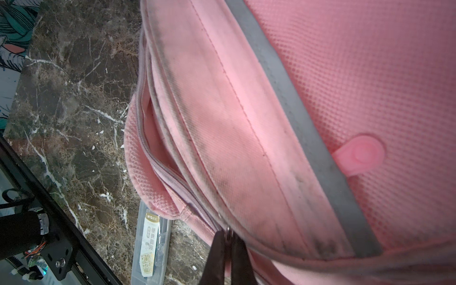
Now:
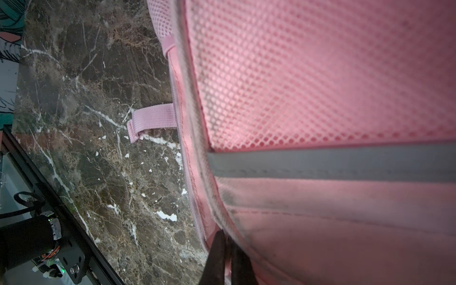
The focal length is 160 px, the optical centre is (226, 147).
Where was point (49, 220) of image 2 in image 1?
[38, 215]
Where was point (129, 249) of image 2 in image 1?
[119, 234]
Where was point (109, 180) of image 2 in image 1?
[103, 171]
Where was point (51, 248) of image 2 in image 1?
[37, 244]
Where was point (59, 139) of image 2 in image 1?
[56, 138]
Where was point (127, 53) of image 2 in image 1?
[128, 61]
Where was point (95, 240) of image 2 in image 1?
[85, 231]
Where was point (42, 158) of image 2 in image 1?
[35, 157]
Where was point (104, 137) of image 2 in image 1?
[101, 131]
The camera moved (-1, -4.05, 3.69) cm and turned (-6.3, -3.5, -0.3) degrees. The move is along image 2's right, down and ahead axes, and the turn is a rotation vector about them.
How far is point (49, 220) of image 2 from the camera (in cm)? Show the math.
Match in image 1: (38, 215)
Lens distortion: small, but non-square pixels can throw off triangulation
Depth by eye ≈ 27.9 cm
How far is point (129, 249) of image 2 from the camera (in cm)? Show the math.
Match in image 1: (119, 234)
Lens distortion: small, but non-square pixels can throw off triangulation
Depth by eye ≈ 22.6 cm
